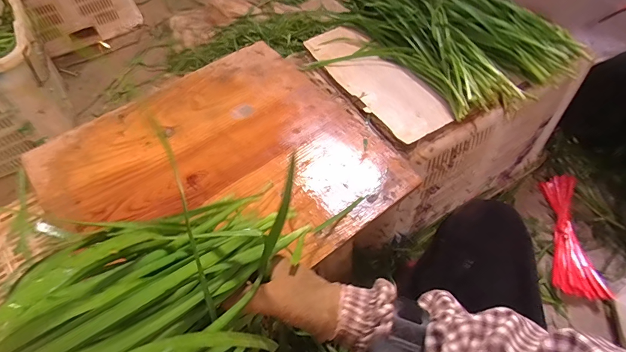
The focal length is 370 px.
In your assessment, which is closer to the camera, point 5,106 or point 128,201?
point 128,201

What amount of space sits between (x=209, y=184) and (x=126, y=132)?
198 mm

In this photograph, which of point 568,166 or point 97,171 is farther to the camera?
point 568,166

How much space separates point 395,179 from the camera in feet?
2.040

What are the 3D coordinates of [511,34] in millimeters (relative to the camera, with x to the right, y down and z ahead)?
(403, -288, 755)

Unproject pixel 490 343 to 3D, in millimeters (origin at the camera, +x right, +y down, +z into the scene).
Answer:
(142, 135, 298)

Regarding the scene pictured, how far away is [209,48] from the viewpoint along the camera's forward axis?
4.575 feet

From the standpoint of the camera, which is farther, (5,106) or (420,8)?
(5,106)

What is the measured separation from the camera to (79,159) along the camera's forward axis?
64.2 centimetres

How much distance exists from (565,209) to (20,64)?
1459 mm

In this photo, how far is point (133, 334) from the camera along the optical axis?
21.3cm

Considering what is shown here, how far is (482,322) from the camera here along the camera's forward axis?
0.321m

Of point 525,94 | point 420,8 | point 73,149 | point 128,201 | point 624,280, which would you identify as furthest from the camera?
point 624,280

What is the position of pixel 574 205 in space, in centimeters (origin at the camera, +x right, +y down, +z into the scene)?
(73.6, 8.2, 104.8)

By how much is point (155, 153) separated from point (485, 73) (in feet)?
2.027

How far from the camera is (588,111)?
106.8 cm

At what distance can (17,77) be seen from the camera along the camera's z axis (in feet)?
3.002

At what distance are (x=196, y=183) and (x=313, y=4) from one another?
4.166 ft

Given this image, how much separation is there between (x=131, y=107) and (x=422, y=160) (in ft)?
1.833

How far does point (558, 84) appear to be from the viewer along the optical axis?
29.14 inches

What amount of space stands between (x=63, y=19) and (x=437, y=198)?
5.016 feet

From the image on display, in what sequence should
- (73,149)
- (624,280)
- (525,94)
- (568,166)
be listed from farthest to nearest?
1. (568,166)
2. (624,280)
3. (525,94)
4. (73,149)

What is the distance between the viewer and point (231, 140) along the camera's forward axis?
666 millimetres
